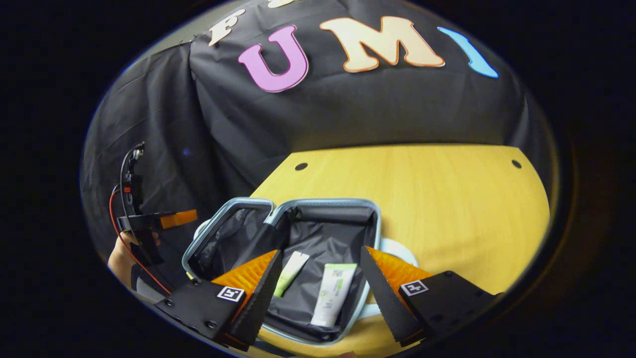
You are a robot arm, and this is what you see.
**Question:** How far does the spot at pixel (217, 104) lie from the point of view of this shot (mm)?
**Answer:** I'd estimate 587 millimeters.

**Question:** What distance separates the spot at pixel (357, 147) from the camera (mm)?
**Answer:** Maybe 649 millimeters.

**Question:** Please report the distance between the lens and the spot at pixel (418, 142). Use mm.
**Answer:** The spot at pixel (418, 142) sits about 521 millimeters away.

